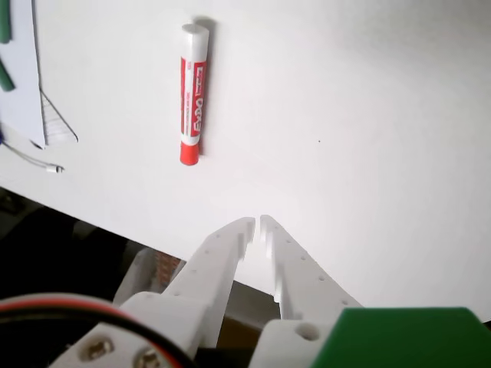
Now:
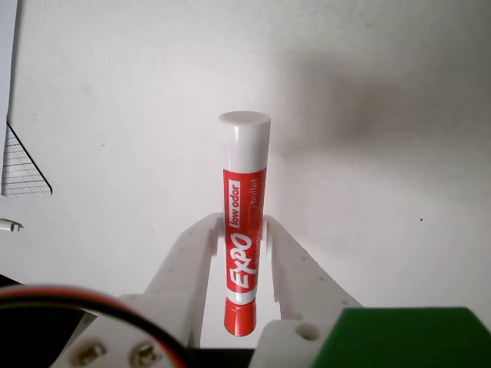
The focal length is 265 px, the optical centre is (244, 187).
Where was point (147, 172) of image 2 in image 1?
[135, 120]
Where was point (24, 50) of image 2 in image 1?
[41, 37]
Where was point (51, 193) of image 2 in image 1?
[77, 141]
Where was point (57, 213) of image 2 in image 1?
[84, 155]
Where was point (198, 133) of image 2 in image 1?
[160, 86]
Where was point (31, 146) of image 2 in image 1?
[58, 106]
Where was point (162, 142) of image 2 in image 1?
[139, 96]
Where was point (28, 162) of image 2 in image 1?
[58, 118]
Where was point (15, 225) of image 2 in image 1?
[59, 167]
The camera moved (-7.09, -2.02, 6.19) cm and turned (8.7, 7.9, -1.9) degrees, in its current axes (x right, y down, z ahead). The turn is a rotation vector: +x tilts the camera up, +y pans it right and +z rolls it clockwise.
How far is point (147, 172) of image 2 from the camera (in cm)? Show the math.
Same point in image 1: (135, 120)
Lens distortion: small
Corrected for the turn = (135, 120) rotated by (-8.7, -7.9, 1.9) degrees = (95, 154)
Shift in x = 95 − 147 = -52 px
Pixels from centre = 95 − 244 = -149 px
Depth = (focal length × move right − pixels from centre × move ahead) ÷ shift = (265 × (-7.09) − (-149) × 6.19) ÷ (-52) = (-1878.85 − (-922.31)) ÷ (-52) = -956.54 ÷ (-52) = 18.4 cm
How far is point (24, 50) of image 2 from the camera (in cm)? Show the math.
Same point in image 1: (41, 37)
Lens distortion: small
Corrected for the turn = (41, 37) rotated by (-8.7, -7.9, 1.9) degrees = (0, 65)
Shift in x = 0 − 24 = -24 px
Pixels from centre = 0 − 244 = -244 px
Depth = (focal length × move right − pixels from centre × move ahead) ÷ shift = (265 × (-7.09) − (-244) × 6.19) ÷ (-24) = (-1878.85 − (-1510.36)) ÷ (-24) = -368.49 ÷ (-24) = 15.4 cm
